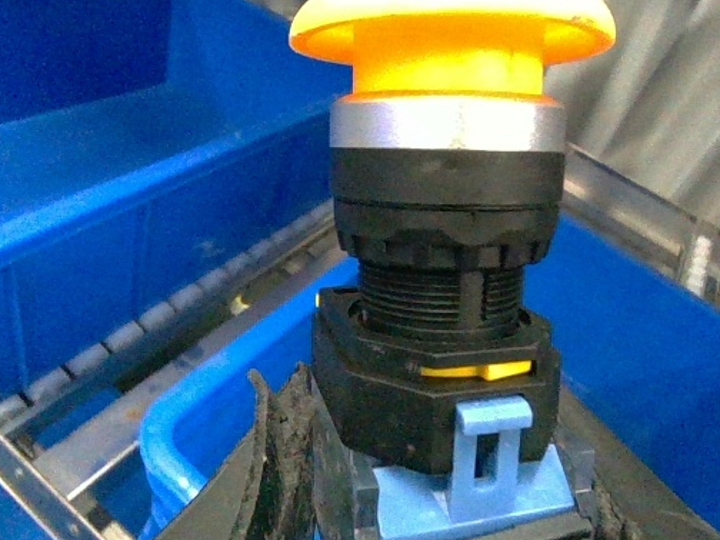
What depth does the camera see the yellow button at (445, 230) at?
2.6 inches.

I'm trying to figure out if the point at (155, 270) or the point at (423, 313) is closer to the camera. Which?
The point at (423, 313).

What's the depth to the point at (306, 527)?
3.4 inches.

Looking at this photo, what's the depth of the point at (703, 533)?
2.5 inches.

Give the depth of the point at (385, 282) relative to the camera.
2.9 inches.

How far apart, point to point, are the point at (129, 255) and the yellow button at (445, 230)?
17.2 inches.

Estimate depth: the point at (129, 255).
18.0 inches.

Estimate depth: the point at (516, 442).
2.7 inches.

